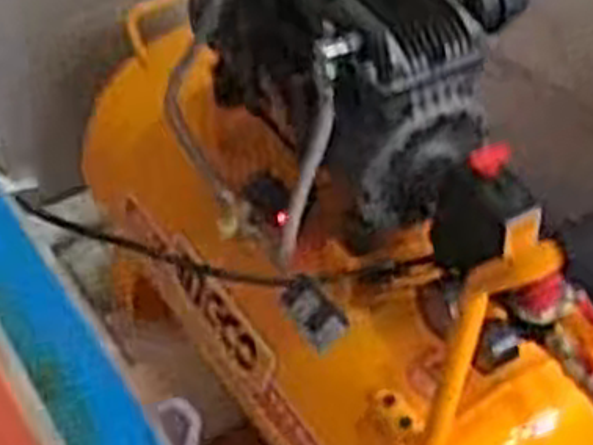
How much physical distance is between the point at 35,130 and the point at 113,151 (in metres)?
0.179

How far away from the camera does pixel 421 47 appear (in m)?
0.928

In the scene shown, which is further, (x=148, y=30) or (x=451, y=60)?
(x=148, y=30)

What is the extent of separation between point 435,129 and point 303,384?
29.1 centimetres

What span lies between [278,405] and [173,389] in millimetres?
367

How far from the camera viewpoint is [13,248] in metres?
0.546

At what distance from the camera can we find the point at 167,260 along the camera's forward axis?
126.8 cm

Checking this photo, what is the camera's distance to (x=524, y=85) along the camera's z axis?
62.35 inches

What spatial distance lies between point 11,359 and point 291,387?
2.160 feet

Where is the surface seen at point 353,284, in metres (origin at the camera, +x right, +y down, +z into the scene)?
(0.052, 0.056, 1.077)

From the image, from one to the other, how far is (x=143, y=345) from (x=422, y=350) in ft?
1.797

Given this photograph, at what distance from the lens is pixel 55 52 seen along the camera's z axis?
1541 mm

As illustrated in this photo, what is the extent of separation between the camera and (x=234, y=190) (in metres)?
1.156

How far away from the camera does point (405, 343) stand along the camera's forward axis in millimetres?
1045

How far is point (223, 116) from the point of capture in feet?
3.835

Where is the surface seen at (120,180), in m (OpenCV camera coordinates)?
(-0.196, -0.045, 1.351)

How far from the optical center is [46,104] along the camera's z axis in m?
1.558

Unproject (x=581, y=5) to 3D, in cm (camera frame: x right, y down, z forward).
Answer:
(35.2, -26.7, 147.5)

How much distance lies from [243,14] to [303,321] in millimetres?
284
